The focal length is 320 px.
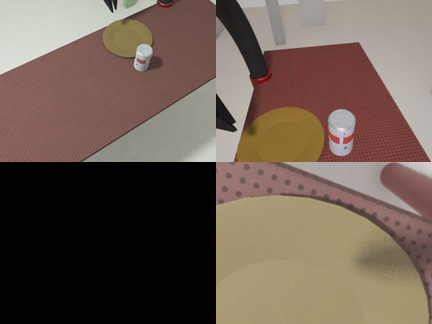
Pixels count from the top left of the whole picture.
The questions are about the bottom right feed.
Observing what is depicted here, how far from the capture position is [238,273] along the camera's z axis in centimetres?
24.2

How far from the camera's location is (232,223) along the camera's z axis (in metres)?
0.217

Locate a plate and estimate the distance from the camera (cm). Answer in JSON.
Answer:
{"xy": [276, 295], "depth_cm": 25.2}

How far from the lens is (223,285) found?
0.244 m

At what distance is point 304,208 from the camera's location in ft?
0.711

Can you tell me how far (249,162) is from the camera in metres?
0.217
